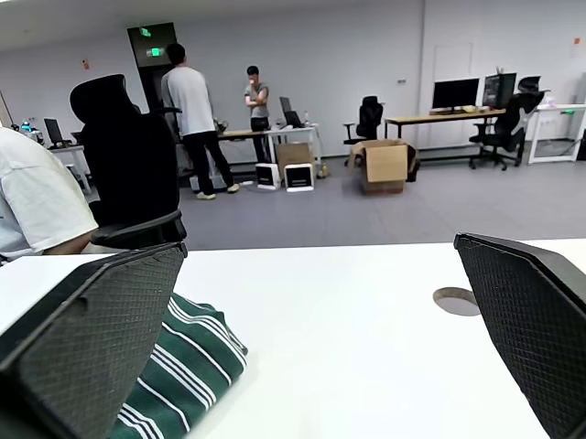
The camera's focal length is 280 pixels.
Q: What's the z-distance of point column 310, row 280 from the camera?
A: Looks like 364 mm.
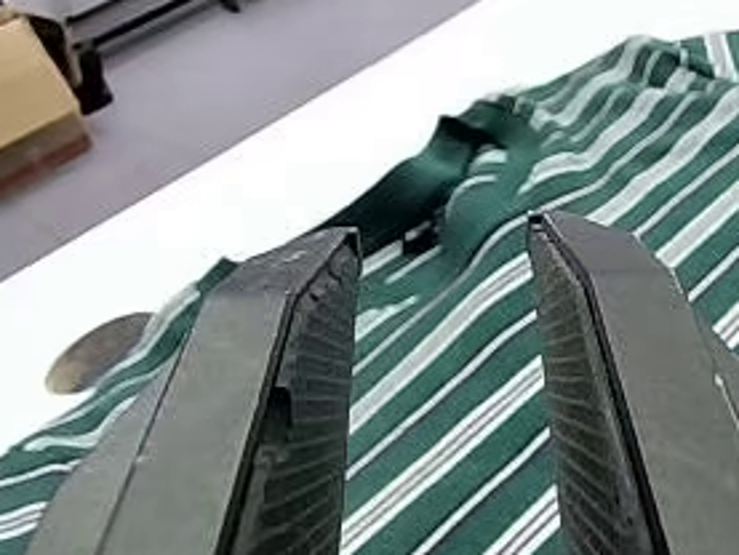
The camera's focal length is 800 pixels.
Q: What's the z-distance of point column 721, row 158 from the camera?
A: Looks like 318 mm.
